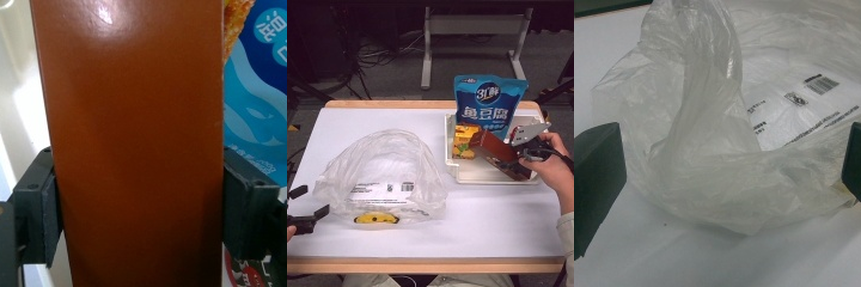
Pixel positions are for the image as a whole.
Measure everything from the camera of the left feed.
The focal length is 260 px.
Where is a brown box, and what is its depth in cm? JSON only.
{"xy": [134, 137], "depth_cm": 7.5}
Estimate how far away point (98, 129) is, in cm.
7.4
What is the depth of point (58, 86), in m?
0.072
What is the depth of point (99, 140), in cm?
7.5
